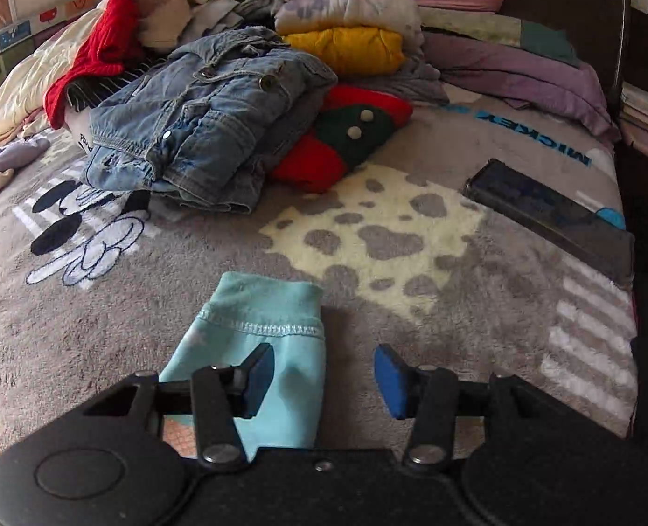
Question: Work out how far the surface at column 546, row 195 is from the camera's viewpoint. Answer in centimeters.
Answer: About 26.7 cm from the camera.

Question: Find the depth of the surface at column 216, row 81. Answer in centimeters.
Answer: 27.1 cm.

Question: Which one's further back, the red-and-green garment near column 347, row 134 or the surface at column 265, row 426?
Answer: The red-and-green garment near column 347, row 134 is the more distant one.

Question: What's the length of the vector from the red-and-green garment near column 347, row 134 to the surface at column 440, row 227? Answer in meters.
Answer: About 0.124 m.

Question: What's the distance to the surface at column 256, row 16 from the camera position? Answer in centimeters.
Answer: The depth is 37.4 cm.

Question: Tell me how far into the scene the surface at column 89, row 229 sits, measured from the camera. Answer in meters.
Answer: The surface at column 89, row 229 sits about 0.277 m away.

